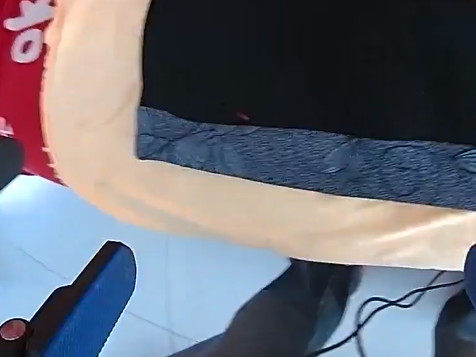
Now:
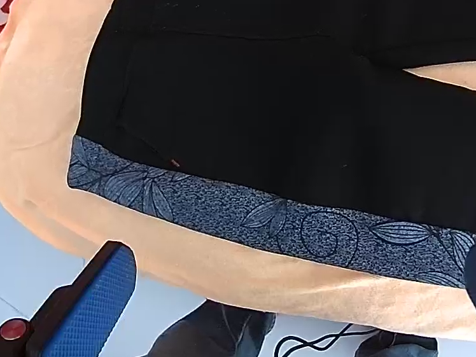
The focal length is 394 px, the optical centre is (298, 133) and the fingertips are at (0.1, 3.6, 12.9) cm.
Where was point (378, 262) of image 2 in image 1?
[464, 195]
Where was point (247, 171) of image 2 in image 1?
[318, 114]
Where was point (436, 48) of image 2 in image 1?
out of view
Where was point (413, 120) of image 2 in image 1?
out of view
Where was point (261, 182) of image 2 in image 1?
[334, 124]
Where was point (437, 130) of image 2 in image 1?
out of view
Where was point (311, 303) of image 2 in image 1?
[399, 248]
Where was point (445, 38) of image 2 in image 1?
out of view
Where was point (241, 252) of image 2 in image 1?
[321, 201]
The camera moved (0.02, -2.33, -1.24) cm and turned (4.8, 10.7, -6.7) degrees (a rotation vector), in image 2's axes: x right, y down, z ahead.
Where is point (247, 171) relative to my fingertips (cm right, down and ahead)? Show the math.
In image 1: (318, 114)
Lens distortion: small
Without the rotation = (318, 114) rotated by (-4.8, -10.7, 6.7) degrees = (244, 145)
Parallax in y = 145 - 171 = -26 px
Pixels from centre = 145 - 133 = 12 px
Depth = (focal length × move down - pixels from centre × move ahead) / parallax = (394 × (-2.33) - 12 × (-1.24)) / (-26) = (-918.02 - (-14.88)) / (-26) = -903.14 / (-26) = 34.7 cm
Right of the camera = (x - centre x) × depth / focal length = (247 - 298) × 34.7 / 394 = -4.5 cm
Down from the camera = (y - centre y) × depth / focal length = (171 - 133) × 34.7 / 394 = 3.3 cm
From the fingertips = (right, down, depth) - fingertips = (-4.5, 3.3, 34.7) - (0.1, 3.6, 12.9) = (-4.6, -0.3, 21.8) cm
If I closed now, would that point be between the fingertips? no
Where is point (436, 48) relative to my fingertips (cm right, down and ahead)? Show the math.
In image 1: out of view, so can't triangulate
Depth by eye ≈ 32.9 cm
Right of the camera ≈ 12.3 cm
Down from the camera ≈ -7.6 cm
From the fingertips = (right, down, depth) - fingertips = (12.3, -7.6, 32.9) - (0.1, 3.6, 12.9) = (12.2, -11.2, 20.0) cm
If I closed now, would that point be between the fingertips? no
